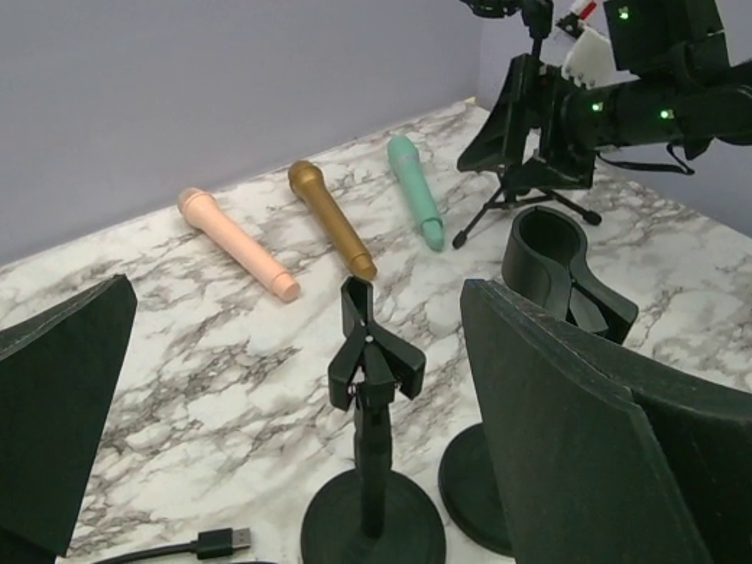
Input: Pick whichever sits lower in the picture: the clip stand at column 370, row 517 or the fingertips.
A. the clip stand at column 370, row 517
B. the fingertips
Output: A
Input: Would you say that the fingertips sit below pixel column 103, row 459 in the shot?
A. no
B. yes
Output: A
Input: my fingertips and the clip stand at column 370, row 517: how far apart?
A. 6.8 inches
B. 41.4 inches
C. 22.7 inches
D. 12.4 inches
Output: D
